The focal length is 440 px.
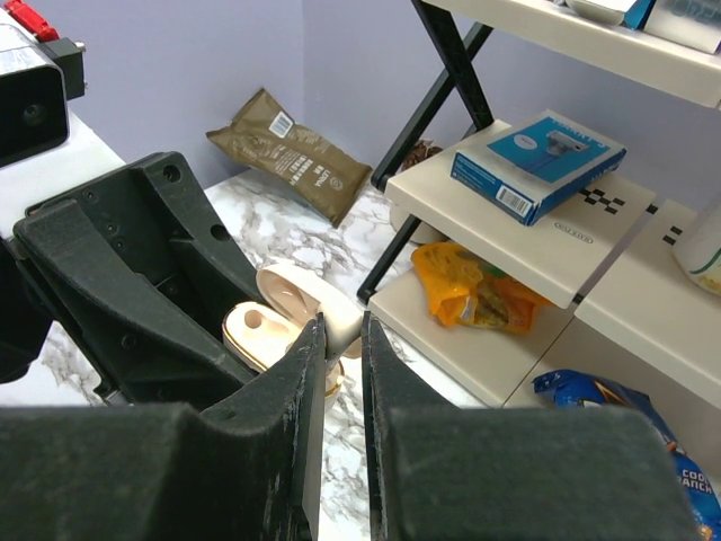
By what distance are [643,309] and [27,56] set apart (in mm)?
455

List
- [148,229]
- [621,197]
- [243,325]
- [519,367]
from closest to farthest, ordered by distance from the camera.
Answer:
[243,325] → [148,229] → [621,197] → [519,367]

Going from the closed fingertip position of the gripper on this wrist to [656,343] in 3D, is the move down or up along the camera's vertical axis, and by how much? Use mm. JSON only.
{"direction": "down", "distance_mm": 39}

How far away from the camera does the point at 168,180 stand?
19.3 cm

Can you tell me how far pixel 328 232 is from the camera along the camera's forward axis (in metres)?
0.78

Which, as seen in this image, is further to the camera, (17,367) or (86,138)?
(17,367)

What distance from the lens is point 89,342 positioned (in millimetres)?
182

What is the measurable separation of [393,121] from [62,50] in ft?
2.29

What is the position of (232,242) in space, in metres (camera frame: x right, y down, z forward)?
(-0.060, -0.014, 0.201)

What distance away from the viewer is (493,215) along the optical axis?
0.47 meters

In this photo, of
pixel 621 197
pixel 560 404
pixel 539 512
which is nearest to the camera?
pixel 539 512

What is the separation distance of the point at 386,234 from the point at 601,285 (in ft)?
1.39

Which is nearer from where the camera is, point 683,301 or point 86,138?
point 86,138

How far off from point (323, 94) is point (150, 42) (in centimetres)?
34.6

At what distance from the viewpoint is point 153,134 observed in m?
0.74

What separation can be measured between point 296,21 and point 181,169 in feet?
2.51

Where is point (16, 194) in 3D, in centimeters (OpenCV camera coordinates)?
(-13.5, -3.1, 17.0)

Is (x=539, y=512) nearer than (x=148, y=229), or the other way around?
(x=539, y=512)

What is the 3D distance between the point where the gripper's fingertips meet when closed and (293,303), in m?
0.03

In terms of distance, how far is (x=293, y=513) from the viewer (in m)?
0.07

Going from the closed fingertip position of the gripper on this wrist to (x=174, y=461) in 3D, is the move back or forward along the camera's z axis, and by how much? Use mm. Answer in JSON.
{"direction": "back", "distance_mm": 112}

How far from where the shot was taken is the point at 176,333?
6.63 inches

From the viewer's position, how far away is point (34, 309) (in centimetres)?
26.1

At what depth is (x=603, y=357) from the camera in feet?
2.00

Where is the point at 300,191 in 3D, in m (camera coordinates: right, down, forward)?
(-0.109, -0.141, 0.766)

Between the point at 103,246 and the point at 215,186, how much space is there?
0.71 metres

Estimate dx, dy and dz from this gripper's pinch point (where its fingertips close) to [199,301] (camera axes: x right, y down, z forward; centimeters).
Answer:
(-7.4, -0.6, 6.8)
